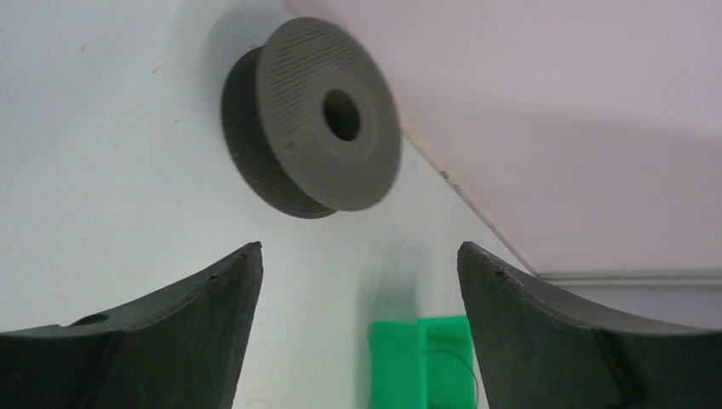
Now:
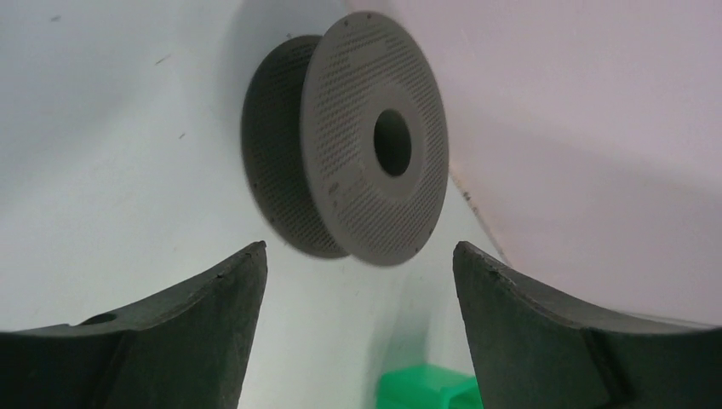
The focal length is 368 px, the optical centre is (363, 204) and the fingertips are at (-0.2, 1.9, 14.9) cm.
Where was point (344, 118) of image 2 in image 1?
[293, 95]
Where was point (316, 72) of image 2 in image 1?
[265, 62]
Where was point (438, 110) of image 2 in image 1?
[382, 89]
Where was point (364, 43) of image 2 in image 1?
[305, 39]
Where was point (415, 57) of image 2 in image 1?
[354, 49]
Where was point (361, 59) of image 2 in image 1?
[304, 51]
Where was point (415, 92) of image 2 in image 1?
[357, 75]
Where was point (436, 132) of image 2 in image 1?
[382, 106]
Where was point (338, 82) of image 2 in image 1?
[285, 68]
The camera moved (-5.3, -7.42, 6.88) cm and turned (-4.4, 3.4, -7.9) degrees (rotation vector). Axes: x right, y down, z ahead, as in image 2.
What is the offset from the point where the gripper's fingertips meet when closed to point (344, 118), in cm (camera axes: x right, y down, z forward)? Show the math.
Match in image 1: (293, 95)
Lens distortion: small
Without the rotation = (293, 95) rotated by (4.4, -3.4, 7.9) degrees = (286, 51)
Shift in y = 51 − 118 = -67 px
Pixels from centre = 51 − 204 = -153 px
Depth = (focal length × move down − pixels from centre × move ahead) ÷ shift = (368 × (-7.42) − (-153) × 6.88) ÷ (-67) = (-2730.56 − (-1052.64)) ÷ (-67) = -1677.92 ÷ (-67) = 25.0 cm
Right of the camera = (x − centre x) × depth ÷ focal length = (344 − 363) × 25.0 ÷ 368 = -1.3 cm
Down from the camera = (y − centre y) × depth ÷ focal length = (118 − 204) × 25.0 ÷ 368 = -5.8 cm
Offset = (right, down, depth) − fingertips = (-1.3, -5.8, 25.0) − (-0.2, 1.9, 14.9) = (-1.1, -7.7, 10.1) cm
Is that point where the fingertips would close? no
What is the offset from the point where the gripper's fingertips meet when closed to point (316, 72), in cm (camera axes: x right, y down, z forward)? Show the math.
Match in image 1: (265, 62)
Lens distortion: small
Without the rotation = (265, 62) rotated by (4.4, -3.4, 7.9) degrees = (261, 11)
Shift in y = 11 − 72 = -61 px
Pixels from centre = 11 − 204 = -193 px
Depth = (focal length × move down − pixels from centre × move ahead) ÷ shift = (368 × (-7.42) − (-193) × 6.88) ÷ (-61) = (-2730.56 − (-1327.84)) ÷ (-61) = -1402.72 ÷ (-61) = 23.0 cm
Right of the camera = (x − centre x) × depth ÷ focal length = (316 − 363) × 23.0 ÷ 368 = -2.9 cm
Down from the camera = (y − centre y) × depth ÷ focal length = (72 − 204) × 23.0 ÷ 368 = -8.2 cm
Offset = (right, down, depth) − fingertips = (-2.9, -8.2, 23.0) − (-0.2, 1.9, 14.9) = (-2.7, -10.1, 8.1) cm
Is that point where the fingertips would close? no
